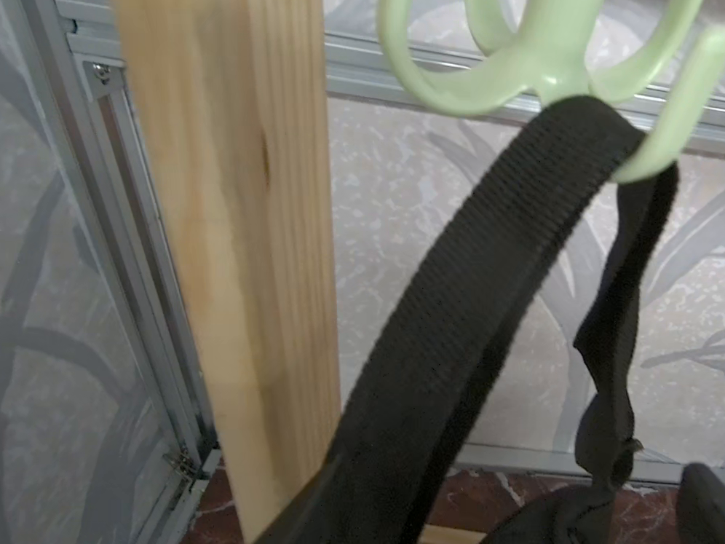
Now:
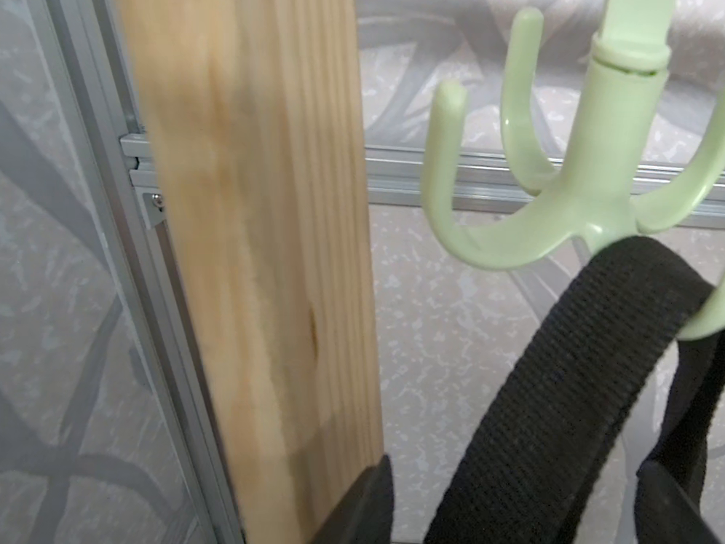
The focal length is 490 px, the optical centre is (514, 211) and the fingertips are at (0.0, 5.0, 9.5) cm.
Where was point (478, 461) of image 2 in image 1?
[421, 286]
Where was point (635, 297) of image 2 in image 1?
[578, 141]
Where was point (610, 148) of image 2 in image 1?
out of view
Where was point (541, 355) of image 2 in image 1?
[488, 194]
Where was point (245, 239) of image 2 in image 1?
[194, 34]
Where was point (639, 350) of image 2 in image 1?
[577, 183]
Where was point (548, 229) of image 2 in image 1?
[504, 82]
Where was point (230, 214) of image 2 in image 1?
[178, 3]
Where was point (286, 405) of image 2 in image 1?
[237, 222]
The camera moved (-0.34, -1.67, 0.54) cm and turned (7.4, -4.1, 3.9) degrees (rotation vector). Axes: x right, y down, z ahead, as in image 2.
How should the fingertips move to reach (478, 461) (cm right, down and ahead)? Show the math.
Same point in image 1: (421, 286)
Lens distortion: small, but non-square pixels can throw off triangulation
Depth by eye ~ 9.3 cm
Right of the camera ~ -0.7 cm
Down from the camera ~ 4.4 cm
From the fingertips = (right, down, depth) - fingertips = (-0.7, 4.4, 9.3) - (0.0, 5.0, 9.5) = (-0.7, -0.6, -0.2) cm
Between the fingers? yes
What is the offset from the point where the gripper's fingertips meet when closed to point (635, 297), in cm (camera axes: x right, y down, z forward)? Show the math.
Same point in image 1: (578, 141)
Lens distortion: small, but non-square pixels can throw off triangulation
Depth by eye ~ 9.0 cm
Right of the camera = (x - centre x) * depth / focal length = (635 - 514) * 9.0 / 490 = 2.2 cm
Down from the camera = (y - centre y) * depth / focal length = (297 - 211) * 9.0 / 490 = 1.6 cm
From the fingertips = (right, down, depth) - fingertips = (2.2, 1.6, 9.0) - (0.0, 5.0, 9.5) = (2.2, -3.4, -0.5) cm
Between the fingers? no
